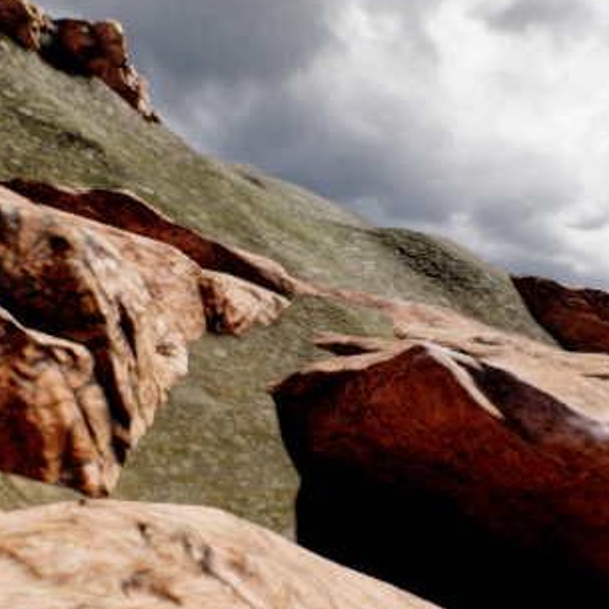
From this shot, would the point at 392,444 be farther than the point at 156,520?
Yes

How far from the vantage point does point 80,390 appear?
59.8 feet

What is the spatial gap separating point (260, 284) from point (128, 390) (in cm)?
1931

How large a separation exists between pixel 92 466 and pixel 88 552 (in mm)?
6040

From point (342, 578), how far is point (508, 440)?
26.2 ft

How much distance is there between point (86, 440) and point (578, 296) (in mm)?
58786

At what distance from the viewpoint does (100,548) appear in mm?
11933

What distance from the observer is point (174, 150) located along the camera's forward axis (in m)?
65.1

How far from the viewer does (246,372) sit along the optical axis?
2854cm

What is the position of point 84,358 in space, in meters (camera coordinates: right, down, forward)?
(-6.21, 1.52, 18.46)

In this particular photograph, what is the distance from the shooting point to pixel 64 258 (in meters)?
19.6

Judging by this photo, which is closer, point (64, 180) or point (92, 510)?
point (92, 510)

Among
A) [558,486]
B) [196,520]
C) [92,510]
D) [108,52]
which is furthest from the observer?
[108,52]

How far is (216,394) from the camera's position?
25583 mm

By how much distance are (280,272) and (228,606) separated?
28.9 meters

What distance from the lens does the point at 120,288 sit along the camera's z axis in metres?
21.5

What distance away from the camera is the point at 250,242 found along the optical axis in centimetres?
4720

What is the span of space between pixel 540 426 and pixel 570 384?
3.07 m

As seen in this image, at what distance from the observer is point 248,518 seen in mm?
19154

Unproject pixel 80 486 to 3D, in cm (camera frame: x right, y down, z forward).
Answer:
(-591, 481, 1732)

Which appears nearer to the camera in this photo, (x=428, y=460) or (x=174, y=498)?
(x=174, y=498)

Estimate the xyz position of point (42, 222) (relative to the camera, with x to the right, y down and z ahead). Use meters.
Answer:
(-7.91, -2.50, 19.69)

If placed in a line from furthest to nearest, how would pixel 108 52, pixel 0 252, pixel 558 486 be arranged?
pixel 108 52
pixel 558 486
pixel 0 252
